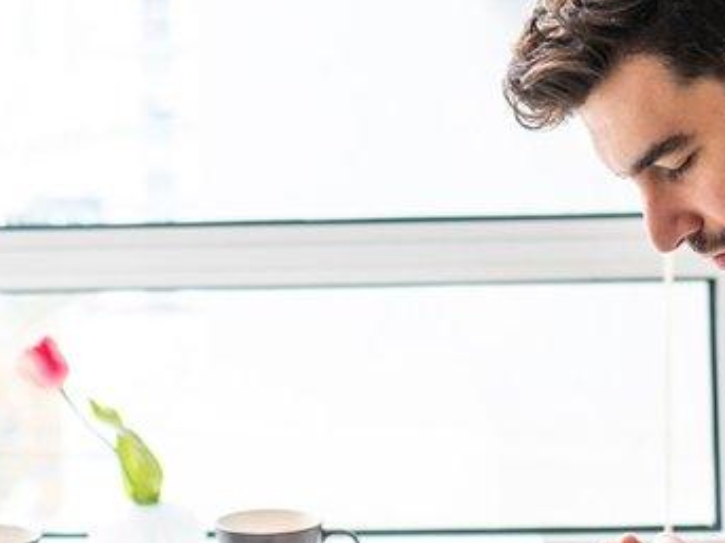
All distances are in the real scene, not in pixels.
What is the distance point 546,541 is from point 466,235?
463mm

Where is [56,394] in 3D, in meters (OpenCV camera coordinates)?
(-0.45, 0.18, 2.19)

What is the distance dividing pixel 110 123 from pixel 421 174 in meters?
0.47

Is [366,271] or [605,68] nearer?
[605,68]

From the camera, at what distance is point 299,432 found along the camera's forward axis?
2.25m

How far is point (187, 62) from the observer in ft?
7.30

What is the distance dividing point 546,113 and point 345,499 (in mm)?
1070

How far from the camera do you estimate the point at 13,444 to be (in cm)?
221

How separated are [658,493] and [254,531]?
3.26 feet

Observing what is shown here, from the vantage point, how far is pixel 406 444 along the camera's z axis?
225 cm

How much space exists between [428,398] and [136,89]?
634mm

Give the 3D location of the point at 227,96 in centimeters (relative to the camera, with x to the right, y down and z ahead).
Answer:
(-20, -26, 222)

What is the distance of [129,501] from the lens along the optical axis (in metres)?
1.63

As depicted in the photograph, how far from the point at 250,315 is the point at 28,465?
40 centimetres

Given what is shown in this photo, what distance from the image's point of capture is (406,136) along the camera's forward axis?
2224 millimetres

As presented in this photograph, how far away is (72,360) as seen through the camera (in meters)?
2.22

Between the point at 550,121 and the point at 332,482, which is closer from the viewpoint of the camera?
the point at 550,121

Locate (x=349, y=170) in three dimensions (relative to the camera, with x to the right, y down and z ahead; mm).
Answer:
(-20, -150, 2228)

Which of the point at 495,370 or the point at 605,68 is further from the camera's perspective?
the point at 495,370

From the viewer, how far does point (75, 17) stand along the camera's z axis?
221cm

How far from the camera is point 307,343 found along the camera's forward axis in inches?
88.4
